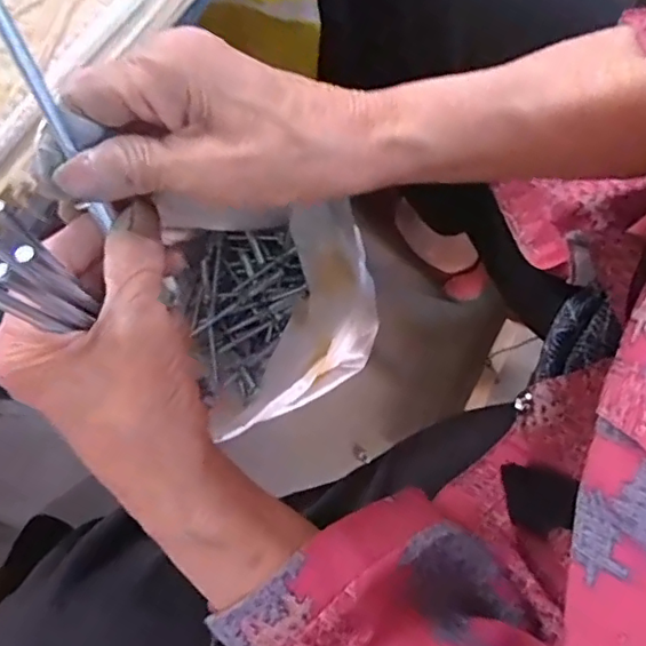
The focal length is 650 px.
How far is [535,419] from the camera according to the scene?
0.356 meters

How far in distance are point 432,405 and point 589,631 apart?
54.3cm

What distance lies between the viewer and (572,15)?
17.77 inches

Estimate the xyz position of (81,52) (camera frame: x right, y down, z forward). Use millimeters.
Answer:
(-123, -138, 328)

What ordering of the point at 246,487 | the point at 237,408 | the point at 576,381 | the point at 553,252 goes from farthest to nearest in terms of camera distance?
1. the point at 237,408
2. the point at 553,252
3. the point at 576,381
4. the point at 246,487

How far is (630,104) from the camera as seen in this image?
264mm

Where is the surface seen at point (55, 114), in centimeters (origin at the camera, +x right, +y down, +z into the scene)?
(-10.1, -7.9, 24.5)

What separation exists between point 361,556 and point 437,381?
56.4 cm

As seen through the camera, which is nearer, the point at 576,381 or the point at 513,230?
the point at 576,381

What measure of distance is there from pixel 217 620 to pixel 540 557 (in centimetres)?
18.6

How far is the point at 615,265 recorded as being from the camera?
1.097 feet

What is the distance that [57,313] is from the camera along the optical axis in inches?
9.75

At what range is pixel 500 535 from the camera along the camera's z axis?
1.130 ft

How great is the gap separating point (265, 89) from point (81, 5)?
0.162 m

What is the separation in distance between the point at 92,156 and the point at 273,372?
44.3cm

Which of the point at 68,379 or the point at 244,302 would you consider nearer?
the point at 68,379

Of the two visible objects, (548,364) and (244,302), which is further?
(244,302)

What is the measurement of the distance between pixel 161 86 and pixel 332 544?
0.644ft

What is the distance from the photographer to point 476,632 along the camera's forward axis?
303mm

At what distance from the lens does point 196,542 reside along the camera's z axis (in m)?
0.256

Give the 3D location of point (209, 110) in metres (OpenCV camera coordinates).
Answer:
(-0.041, -0.077, 0.232)

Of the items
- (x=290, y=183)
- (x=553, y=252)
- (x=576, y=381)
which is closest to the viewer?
(x=290, y=183)

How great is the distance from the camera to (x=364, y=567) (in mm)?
277
